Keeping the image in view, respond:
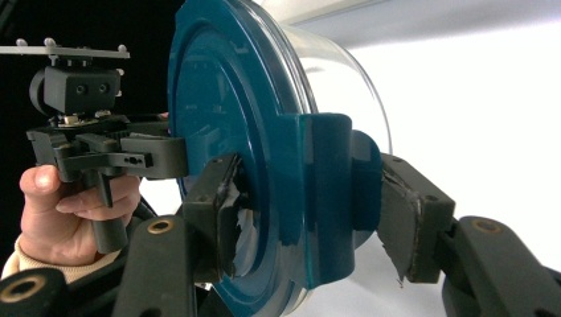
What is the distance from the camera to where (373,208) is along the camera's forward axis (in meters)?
0.089

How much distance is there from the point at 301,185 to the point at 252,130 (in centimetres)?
2.8

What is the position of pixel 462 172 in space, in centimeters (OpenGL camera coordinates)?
(10.1, -0.7, -15.7)

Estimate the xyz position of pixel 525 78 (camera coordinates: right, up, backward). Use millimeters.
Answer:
(130, 43, -150)

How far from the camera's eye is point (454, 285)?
0.066 metres

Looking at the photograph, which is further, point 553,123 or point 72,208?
point 72,208

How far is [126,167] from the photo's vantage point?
0.580ft

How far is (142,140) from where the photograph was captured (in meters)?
0.170

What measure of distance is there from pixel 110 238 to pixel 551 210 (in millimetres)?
292

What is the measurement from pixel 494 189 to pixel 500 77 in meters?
0.065

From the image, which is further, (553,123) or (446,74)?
(446,74)

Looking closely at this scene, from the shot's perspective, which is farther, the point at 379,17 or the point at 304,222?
the point at 379,17

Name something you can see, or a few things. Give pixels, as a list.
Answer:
- glass bowl (351, 86)
- lid (213, 107)

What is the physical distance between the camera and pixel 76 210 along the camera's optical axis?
221 millimetres

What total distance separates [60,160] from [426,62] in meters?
0.241

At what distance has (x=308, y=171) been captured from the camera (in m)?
0.073

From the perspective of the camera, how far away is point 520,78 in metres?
0.152

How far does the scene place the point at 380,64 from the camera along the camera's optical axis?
0.227 meters
